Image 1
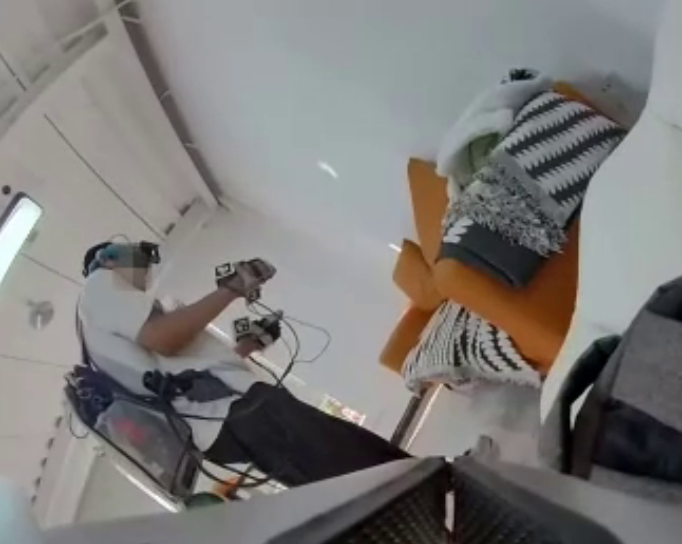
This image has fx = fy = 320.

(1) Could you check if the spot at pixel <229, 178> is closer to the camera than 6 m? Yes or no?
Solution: yes
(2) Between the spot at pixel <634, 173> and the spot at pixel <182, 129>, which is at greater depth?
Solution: the spot at pixel <182, 129>
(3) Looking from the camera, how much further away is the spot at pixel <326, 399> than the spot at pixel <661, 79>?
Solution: 2.51 m
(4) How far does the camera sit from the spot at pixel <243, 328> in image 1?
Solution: 1.26 m
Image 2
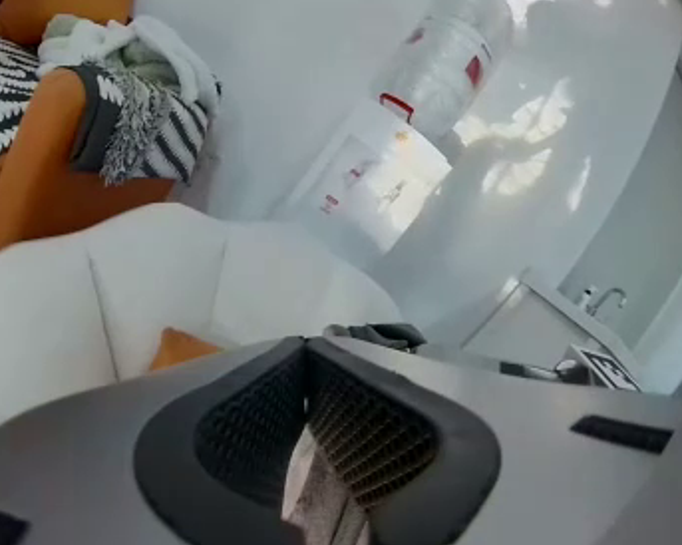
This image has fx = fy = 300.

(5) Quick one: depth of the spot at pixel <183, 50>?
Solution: 0.55 m
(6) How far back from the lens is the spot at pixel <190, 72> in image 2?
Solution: 0.56 m
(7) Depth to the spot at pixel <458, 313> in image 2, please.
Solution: 1.28 m
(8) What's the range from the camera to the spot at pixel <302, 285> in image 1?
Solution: 2.84 m
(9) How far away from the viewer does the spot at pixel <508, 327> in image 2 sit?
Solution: 1.21 m
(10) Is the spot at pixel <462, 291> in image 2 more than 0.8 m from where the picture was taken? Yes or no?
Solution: yes
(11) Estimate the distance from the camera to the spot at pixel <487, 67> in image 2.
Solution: 0.66 m
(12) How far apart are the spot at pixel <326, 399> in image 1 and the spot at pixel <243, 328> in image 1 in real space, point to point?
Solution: 1.70 m
